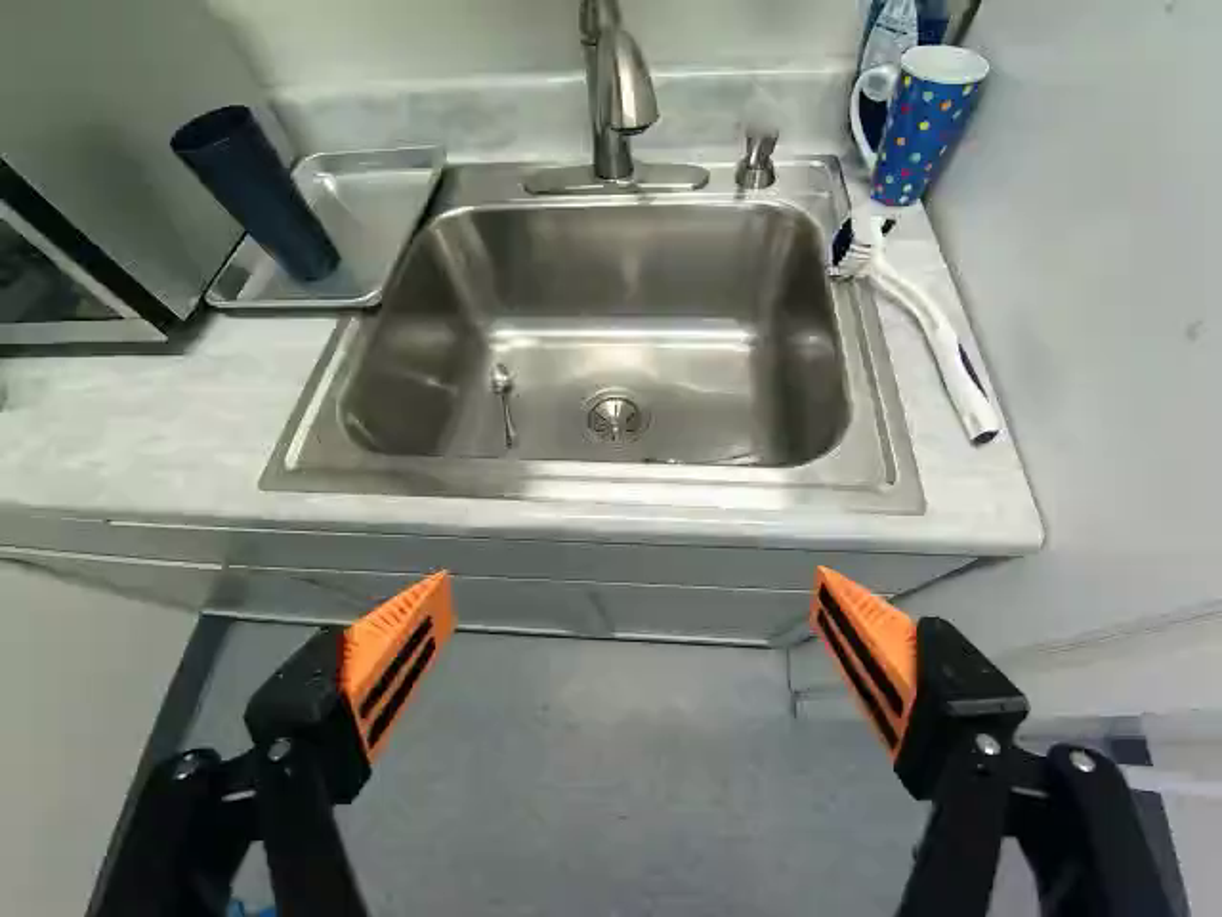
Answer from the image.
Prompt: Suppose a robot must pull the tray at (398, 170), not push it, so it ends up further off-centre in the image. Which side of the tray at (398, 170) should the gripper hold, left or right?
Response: left

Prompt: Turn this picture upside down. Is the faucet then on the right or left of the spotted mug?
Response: right

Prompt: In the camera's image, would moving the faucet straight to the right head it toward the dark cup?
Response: no

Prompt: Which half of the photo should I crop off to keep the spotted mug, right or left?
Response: left

